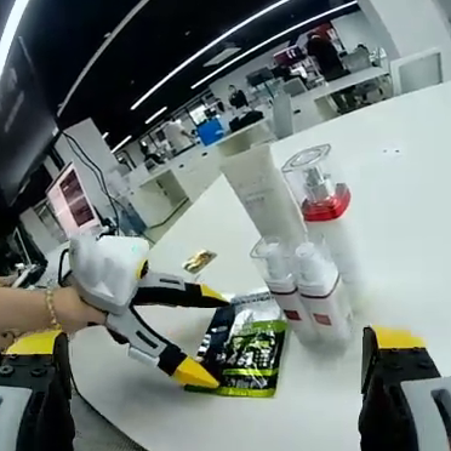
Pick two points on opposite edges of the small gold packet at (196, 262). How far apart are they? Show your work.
Actual size ≈ 6.5 cm
Opposite edges: (187, 271), (210, 251)
Apparent size = √((210 − 187)² + (271 − 251)²) = 30 px
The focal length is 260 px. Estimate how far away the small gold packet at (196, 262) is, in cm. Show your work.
Distance from the camera = focal length × actual size / apparent size = 260 × 6.5 / 30 = 56.3 cm
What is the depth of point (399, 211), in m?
0.302
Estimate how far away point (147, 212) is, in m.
3.882
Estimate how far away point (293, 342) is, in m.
0.242
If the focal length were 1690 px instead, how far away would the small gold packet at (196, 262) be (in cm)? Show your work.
Distance from the camera = focal length × actual size / apparent size = 1690 × 6.5 / 30 = 366.2 cm
